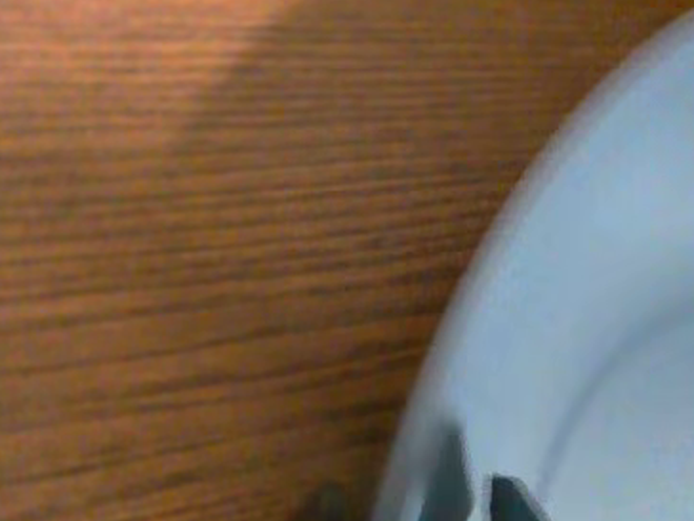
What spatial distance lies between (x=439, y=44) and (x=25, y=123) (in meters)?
0.07

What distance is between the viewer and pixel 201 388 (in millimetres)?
95

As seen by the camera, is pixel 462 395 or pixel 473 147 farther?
pixel 473 147

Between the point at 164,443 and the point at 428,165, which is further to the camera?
the point at 428,165

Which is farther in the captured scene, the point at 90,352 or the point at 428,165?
the point at 428,165

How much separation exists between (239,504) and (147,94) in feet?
0.21

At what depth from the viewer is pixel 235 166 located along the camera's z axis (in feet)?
0.34

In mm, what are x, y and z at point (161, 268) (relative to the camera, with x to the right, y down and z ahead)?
(-28, 1, 97)

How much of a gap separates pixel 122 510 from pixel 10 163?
0.173 feet

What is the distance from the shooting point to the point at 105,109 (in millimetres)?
100

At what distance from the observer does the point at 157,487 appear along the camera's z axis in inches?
3.57

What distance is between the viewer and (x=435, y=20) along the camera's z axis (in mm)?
120

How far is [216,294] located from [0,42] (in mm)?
49

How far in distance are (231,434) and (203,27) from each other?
6.7 centimetres

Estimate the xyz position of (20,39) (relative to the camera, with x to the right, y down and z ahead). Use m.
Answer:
(-0.049, -0.033, 0.099)

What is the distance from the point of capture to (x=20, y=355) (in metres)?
0.09

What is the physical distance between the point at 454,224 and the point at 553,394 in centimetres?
3.5

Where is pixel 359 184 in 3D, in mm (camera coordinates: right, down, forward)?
(2, -13, 109)

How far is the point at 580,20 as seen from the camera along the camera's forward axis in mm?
129

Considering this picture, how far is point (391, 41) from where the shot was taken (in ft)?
0.38

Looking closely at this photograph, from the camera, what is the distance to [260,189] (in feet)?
0.34
